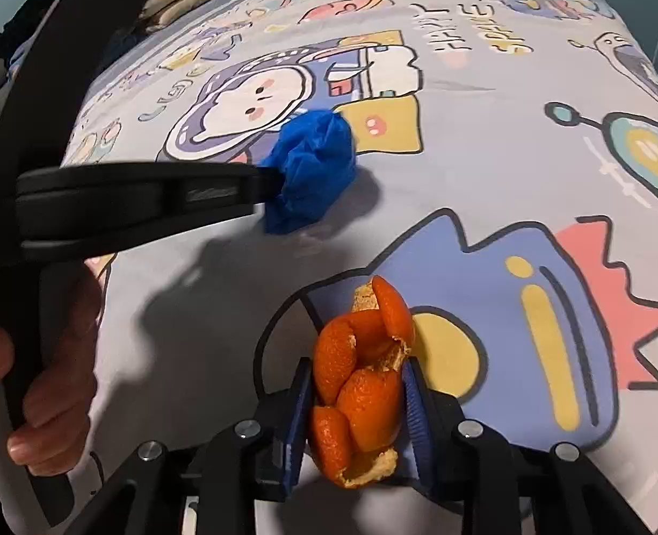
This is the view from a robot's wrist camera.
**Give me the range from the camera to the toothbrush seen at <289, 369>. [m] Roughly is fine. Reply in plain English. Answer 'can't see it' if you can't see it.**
can't see it

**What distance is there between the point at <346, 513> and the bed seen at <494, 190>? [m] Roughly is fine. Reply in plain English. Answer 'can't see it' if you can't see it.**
My estimate is 0.17 m.

